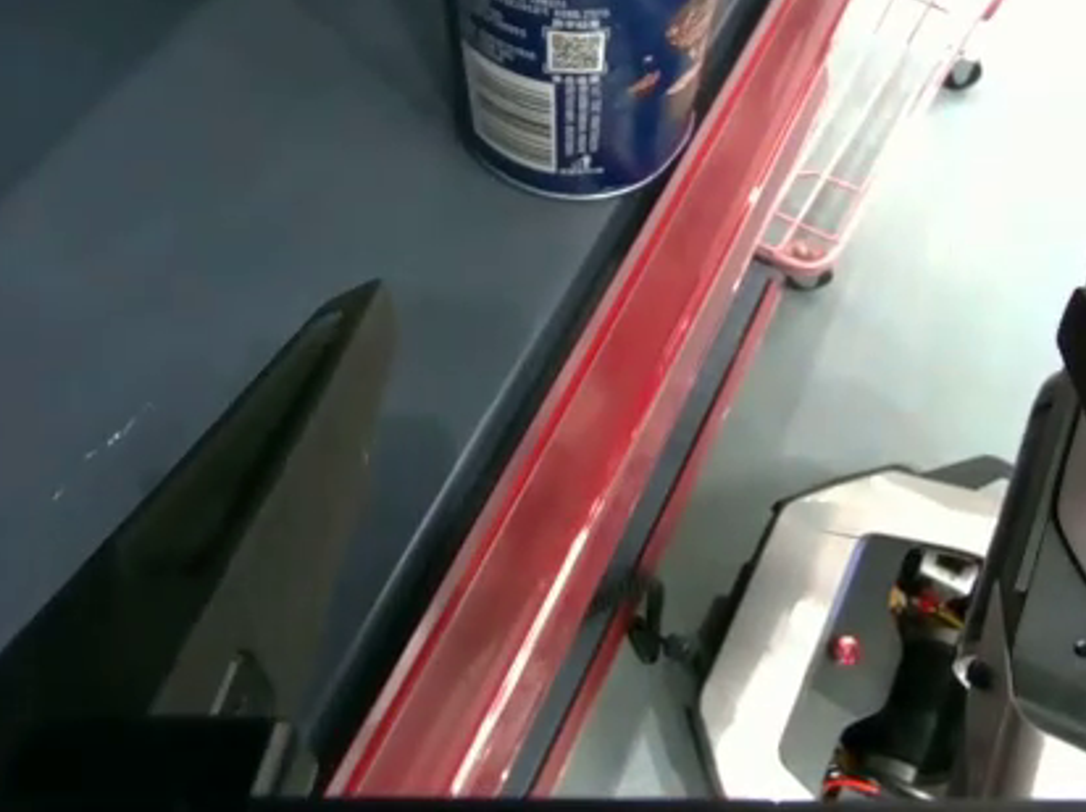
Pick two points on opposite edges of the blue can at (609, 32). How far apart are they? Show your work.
Actual size ≈ 5.9 cm
Endpoints: (458, 32), (708, 32)
Apparent size = 708 − 458 = 250 px
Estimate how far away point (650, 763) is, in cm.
101.2
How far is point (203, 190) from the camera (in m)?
0.227
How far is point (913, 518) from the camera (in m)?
1.025
